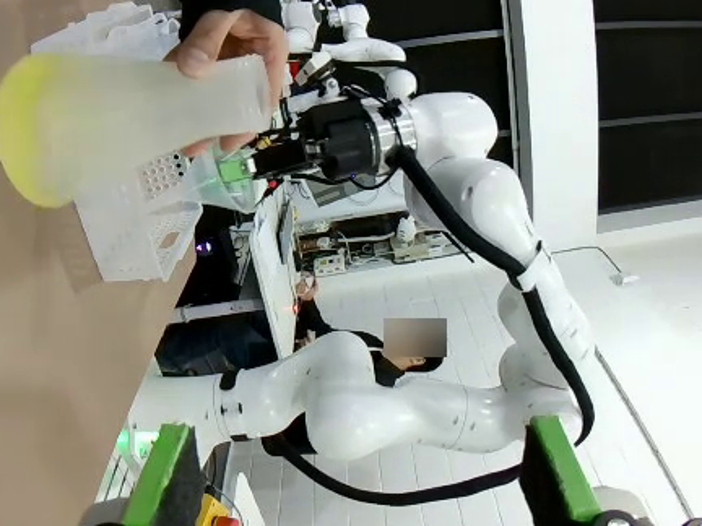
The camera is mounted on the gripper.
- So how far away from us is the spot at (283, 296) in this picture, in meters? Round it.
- 2.31 meters or so.
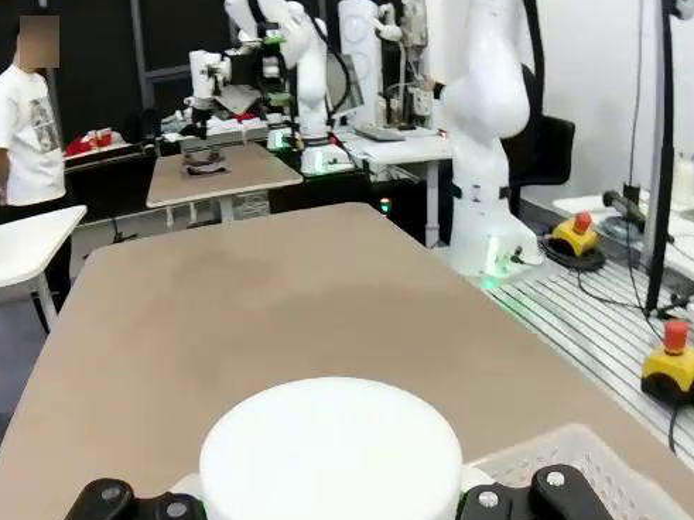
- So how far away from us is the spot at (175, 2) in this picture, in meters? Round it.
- 4.15 meters or so.
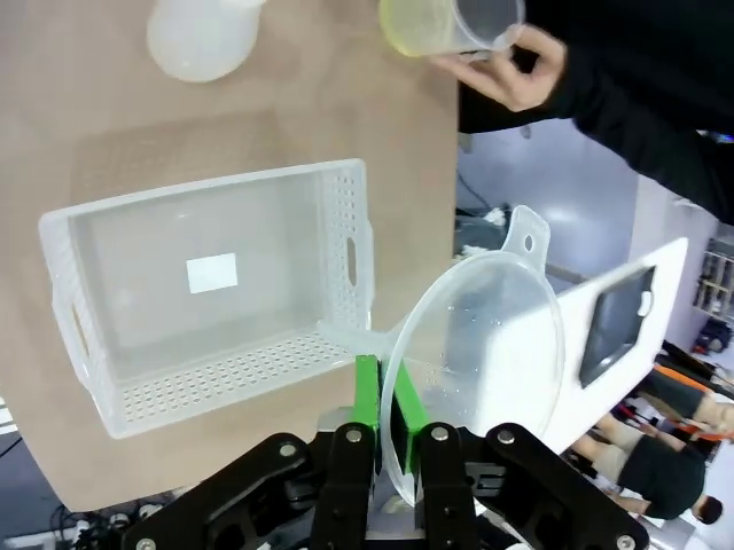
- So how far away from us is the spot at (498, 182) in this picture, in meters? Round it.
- 1.96 meters or so.
